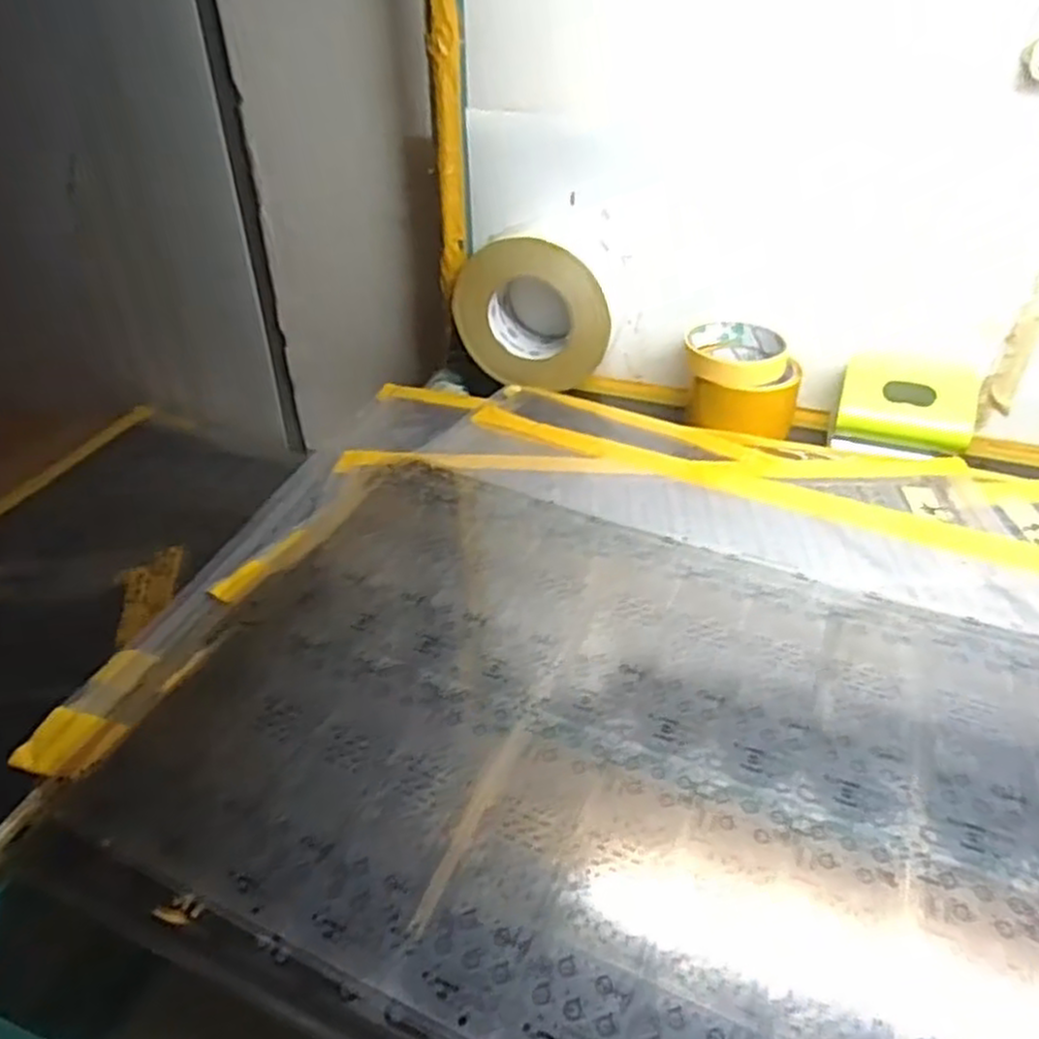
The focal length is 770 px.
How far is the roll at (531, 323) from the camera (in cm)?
69.9
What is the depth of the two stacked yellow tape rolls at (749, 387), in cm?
66.0
